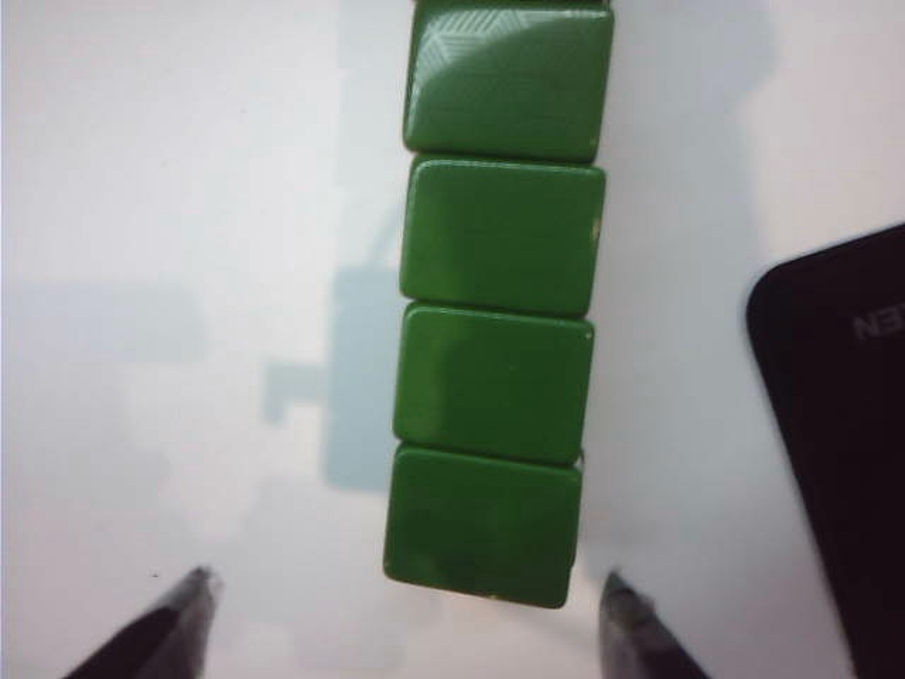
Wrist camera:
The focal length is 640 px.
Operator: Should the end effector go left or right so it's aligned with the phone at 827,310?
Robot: right
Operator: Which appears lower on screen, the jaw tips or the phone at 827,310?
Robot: the jaw tips
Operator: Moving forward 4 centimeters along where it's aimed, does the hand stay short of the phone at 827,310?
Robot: yes
